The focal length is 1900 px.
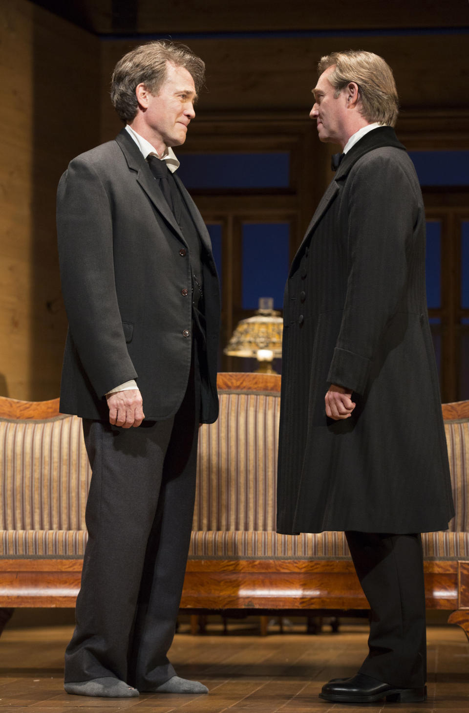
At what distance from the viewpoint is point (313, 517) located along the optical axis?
4.48 meters

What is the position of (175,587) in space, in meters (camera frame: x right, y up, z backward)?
(-0.16, -0.61, -5.02)

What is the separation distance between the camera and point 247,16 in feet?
39.9

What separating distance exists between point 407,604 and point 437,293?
8319mm

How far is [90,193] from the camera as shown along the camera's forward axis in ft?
15.4

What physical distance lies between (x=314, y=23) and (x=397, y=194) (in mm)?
7795

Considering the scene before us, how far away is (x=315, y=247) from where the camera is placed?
4848mm

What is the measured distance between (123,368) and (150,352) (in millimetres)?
211

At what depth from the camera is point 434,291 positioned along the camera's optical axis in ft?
41.6

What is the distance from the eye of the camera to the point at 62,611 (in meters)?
10.4

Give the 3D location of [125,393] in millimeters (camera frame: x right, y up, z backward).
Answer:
(-263, -89, -4559)

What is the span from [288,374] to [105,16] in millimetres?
7378

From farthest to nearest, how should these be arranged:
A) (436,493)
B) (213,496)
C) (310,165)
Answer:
(310,165) → (213,496) → (436,493)

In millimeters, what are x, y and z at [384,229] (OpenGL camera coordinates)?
(348, 296, -4410)

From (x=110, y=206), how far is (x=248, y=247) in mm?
8351

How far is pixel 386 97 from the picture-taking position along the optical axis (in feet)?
15.7

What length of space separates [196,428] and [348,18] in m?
7.32

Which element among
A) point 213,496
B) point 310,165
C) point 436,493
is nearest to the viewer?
point 436,493

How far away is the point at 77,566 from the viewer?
587 cm

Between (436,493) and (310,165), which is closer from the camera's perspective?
(436,493)

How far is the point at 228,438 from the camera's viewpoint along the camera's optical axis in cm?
629

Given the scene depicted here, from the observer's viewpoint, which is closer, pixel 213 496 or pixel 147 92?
pixel 147 92

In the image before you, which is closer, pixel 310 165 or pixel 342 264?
pixel 342 264
